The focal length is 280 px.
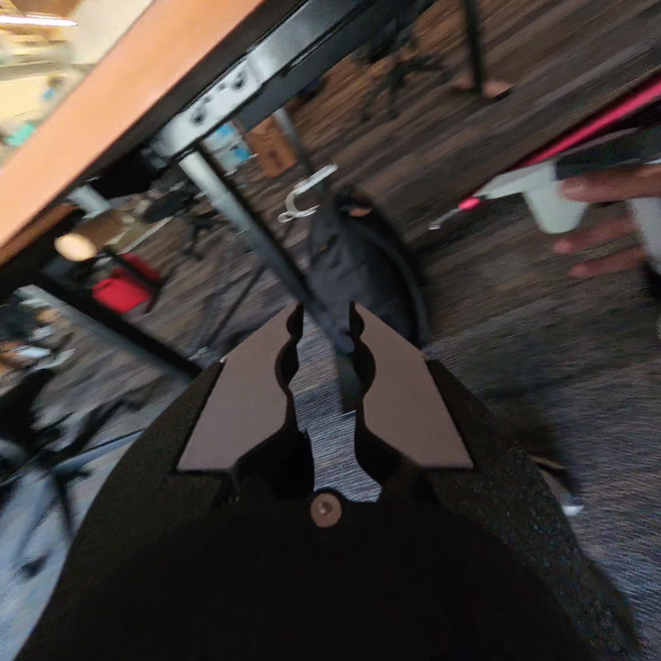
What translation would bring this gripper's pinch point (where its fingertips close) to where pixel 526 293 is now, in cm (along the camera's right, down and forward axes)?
(53.1, -8.6, 60.0)

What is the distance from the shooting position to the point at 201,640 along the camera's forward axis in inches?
1.49

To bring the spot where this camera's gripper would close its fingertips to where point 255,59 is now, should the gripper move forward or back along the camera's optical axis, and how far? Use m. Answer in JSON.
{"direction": "forward", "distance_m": 0.257}

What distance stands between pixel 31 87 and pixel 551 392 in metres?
5.662

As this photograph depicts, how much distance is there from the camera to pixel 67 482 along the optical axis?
1057 millimetres

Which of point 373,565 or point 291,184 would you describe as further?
point 291,184

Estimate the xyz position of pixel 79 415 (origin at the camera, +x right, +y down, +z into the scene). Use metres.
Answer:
(-1.575, 0.532, 1.740)

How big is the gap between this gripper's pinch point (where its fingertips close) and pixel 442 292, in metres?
0.831

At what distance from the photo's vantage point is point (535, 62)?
144.1 centimetres

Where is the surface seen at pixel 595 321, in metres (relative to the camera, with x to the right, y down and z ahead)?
(0.605, -0.021, 0.633)

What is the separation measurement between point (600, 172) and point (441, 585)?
26.5 centimetres

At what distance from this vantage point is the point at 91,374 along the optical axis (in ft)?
6.723

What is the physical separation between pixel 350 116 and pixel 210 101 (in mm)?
2708

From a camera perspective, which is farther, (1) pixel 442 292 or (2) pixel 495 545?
(1) pixel 442 292

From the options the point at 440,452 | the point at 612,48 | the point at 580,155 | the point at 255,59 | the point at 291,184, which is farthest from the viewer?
the point at 291,184

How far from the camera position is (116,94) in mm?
191

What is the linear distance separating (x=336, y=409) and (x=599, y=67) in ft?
5.739

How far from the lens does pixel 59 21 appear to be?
2992 mm

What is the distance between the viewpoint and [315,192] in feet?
6.291

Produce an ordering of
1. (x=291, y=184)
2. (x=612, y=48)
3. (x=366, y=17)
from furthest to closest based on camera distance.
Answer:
(x=291, y=184), (x=612, y=48), (x=366, y=17)

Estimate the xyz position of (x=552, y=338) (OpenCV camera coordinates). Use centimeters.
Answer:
(52.8, 1.9, 66.0)

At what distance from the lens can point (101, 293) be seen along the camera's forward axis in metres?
2.328

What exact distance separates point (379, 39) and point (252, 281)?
168.5 centimetres

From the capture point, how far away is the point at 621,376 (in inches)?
22.06

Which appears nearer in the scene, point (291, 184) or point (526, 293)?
point (526, 293)

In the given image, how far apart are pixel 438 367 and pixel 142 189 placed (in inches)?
21.49

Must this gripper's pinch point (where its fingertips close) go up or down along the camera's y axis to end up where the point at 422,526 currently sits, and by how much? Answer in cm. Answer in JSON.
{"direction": "down", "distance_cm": 4.9}
